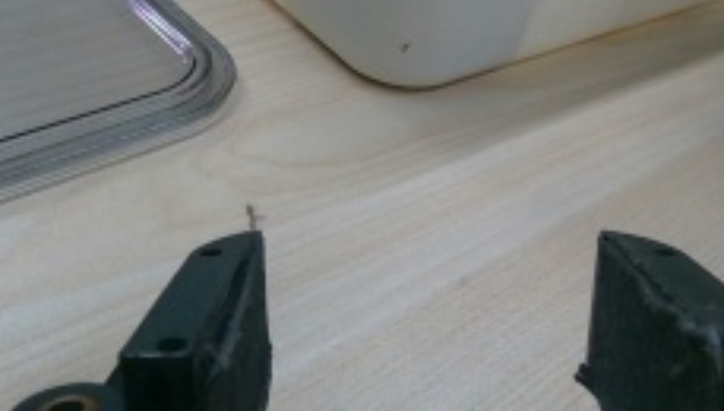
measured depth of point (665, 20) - 0.308 meters
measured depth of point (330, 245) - 0.175 meters
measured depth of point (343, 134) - 0.210 meters
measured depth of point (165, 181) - 0.183 meters
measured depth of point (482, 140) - 0.218 meters
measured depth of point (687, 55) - 0.285 meters
